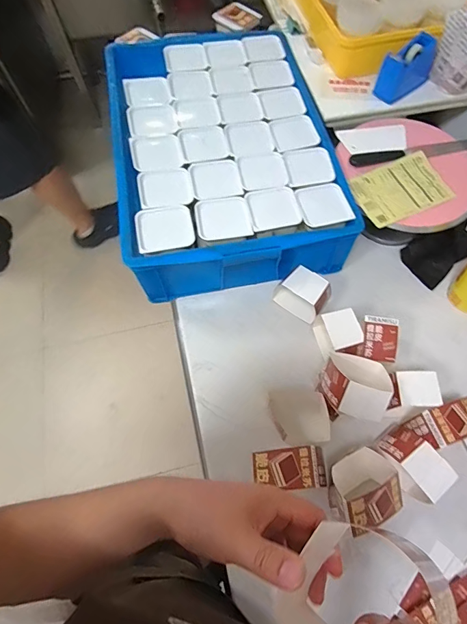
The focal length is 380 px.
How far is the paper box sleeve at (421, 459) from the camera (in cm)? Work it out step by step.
Opposite edges: (387, 431), (445, 494)
Physical size ~ 14.1 cm
Size in pixels = sqrt((445 - 387)**2 + (494 - 431)**2) = 86 px
Distance = focal length * physical size / size in pixels = 380 * 14.1 / 86 = 62.3 cm
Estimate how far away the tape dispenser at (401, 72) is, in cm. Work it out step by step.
Opposite edges: (372, 92), (437, 48)
Physical size ~ 17.0 cm
Size in pixels = sqrt((437 - 372)**2 + (92 - 48)**2) = 78 px
Distance = focal length * physical size / size in pixels = 380 * 17.0 / 78 = 82.8 cm
